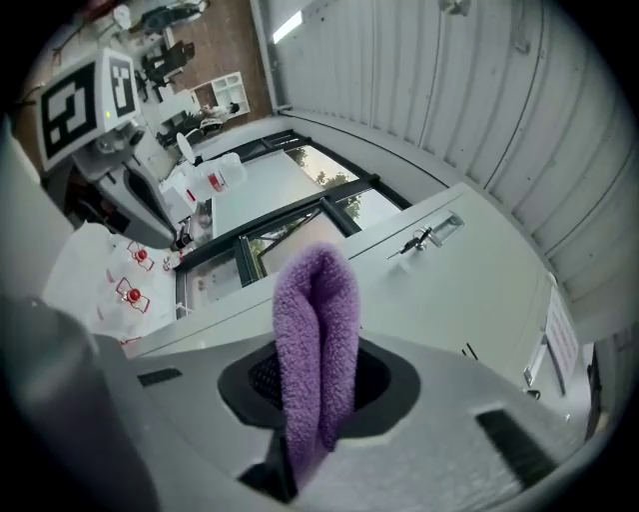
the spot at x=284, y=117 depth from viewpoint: 275.4 cm
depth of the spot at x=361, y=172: 165.0 cm
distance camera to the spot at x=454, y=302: 15.3 cm
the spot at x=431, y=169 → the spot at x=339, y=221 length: 92.8 cm
